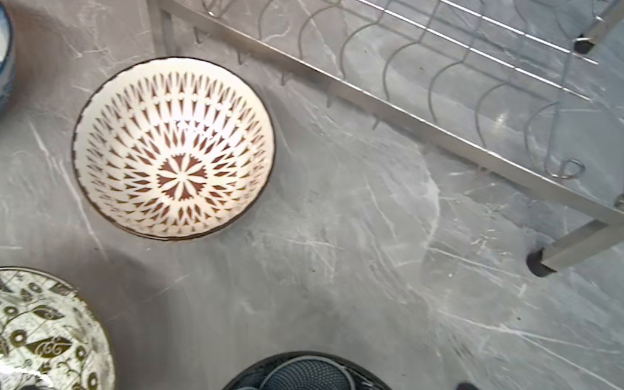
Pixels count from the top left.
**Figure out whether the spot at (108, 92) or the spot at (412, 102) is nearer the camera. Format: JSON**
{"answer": "spot at (108, 92)"}

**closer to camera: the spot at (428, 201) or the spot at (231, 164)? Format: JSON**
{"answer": "spot at (231, 164)"}

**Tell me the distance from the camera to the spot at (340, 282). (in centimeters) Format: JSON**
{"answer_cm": 27.5}

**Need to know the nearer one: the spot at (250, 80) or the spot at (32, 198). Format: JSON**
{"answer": "spot at (32, 198)"}

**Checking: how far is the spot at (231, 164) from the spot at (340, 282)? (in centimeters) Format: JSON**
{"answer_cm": 10.4}

